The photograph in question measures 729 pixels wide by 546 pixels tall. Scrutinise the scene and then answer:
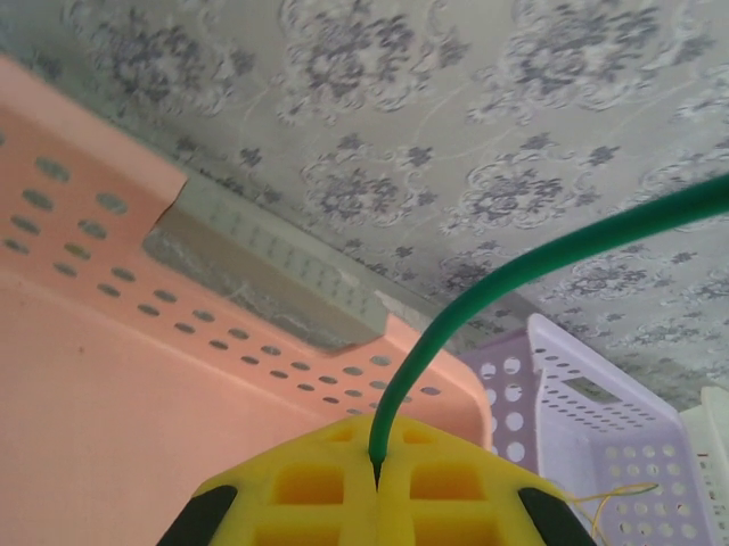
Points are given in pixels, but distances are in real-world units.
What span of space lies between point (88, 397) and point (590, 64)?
22.5cm

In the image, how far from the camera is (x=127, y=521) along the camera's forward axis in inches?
5.98

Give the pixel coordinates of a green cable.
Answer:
[478,296]

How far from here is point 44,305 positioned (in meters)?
0.155

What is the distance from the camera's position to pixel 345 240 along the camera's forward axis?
11.39 inches

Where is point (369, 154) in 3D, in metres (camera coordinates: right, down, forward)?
(0.000, -0.060, 0.223)

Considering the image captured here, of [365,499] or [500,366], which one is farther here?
[500,366]

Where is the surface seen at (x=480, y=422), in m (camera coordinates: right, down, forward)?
(0.044, 0.060, 0.178)

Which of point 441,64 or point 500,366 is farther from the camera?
point 500,366

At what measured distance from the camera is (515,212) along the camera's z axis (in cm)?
25.2

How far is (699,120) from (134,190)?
0.726 ft

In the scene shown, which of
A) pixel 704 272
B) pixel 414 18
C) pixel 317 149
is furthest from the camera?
pixel 704 272

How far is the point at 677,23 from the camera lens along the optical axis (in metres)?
0.158

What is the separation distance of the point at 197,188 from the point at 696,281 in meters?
0.320

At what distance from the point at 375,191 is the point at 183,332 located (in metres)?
0.126

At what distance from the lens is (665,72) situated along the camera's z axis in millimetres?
173

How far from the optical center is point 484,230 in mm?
269

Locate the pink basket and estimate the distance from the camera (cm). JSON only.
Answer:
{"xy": [91, 341], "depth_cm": 16.2}

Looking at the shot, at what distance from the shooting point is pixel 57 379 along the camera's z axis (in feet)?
0.497
